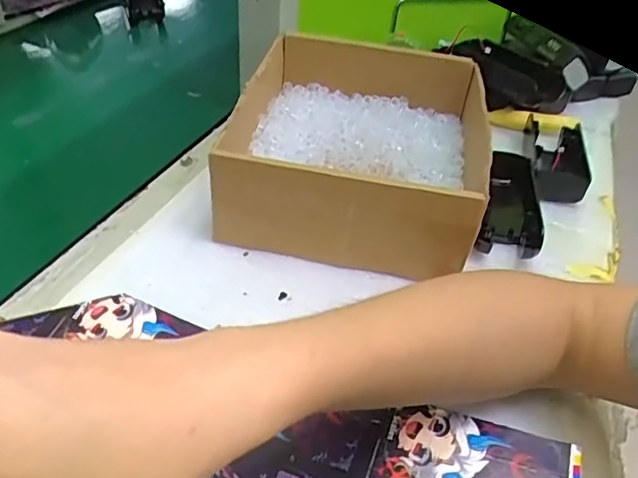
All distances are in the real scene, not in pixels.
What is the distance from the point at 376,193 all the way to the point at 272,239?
7.7cm

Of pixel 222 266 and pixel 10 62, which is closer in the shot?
pixel 222 266

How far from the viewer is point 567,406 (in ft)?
1.022

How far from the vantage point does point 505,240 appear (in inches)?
16.26

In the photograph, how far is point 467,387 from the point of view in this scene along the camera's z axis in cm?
25.8

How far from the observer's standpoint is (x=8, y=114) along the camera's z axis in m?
0.732

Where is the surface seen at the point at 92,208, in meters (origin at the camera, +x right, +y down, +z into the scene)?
(-0.308, -0.041, 0.789)

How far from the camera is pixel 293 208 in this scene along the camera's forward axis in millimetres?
358

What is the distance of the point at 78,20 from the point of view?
0.799 m

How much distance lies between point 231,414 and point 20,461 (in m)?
0.054

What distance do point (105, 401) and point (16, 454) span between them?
23 millimetres

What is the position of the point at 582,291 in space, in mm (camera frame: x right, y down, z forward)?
(131, 26, 289)

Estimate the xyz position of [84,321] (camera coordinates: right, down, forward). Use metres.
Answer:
(-0.130, 0.046, 0.322)

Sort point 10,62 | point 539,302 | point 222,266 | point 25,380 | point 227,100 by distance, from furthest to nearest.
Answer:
1. point 10,62
2. point 227,100
3. point 222,266
4. point 539,302
5. point 25,380

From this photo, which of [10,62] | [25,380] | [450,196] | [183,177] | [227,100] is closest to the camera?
[25,380]

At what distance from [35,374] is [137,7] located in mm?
690

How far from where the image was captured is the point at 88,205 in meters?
0.794

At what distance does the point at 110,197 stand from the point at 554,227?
56.1 cm

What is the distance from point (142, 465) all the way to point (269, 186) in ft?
0.717

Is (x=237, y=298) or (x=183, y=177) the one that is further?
(x=183, y=177)

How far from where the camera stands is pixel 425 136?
1.534 feet

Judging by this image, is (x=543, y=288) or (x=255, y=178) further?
(x=255, y=178)

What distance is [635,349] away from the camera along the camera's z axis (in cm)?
25.1
